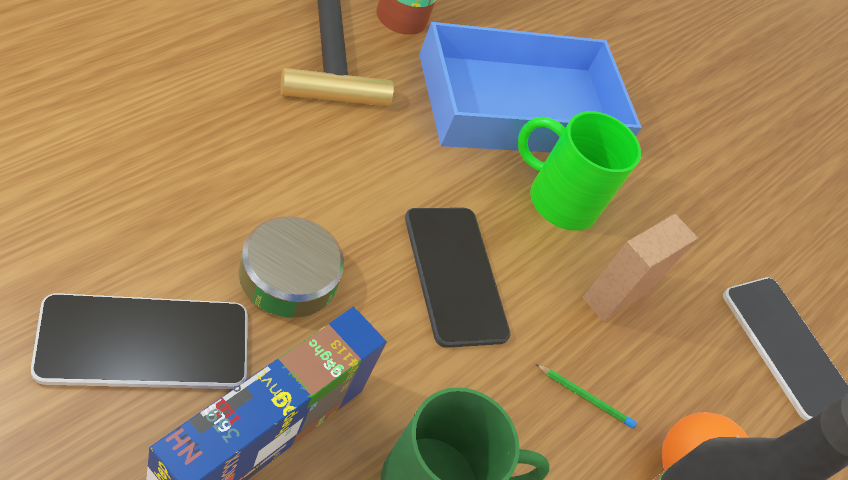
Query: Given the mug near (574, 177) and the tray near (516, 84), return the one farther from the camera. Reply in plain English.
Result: The tray is farther.
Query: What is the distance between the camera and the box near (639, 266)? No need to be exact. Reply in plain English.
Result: It's 76 cm away.
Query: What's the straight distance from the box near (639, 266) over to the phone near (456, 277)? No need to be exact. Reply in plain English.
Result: It comes to 16 cm.
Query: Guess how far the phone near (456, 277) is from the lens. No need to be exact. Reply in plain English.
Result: Looks like 80 cm.
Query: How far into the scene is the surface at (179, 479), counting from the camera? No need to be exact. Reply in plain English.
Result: 55 cm from the camera.
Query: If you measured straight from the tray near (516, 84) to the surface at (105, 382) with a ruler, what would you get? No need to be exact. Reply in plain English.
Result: It's about 55 cm.
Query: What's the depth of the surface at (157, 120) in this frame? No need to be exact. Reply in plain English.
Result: It's roughly 82 cm from the lens.
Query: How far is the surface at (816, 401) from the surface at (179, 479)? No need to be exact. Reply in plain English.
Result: That's roughly 59 cm.
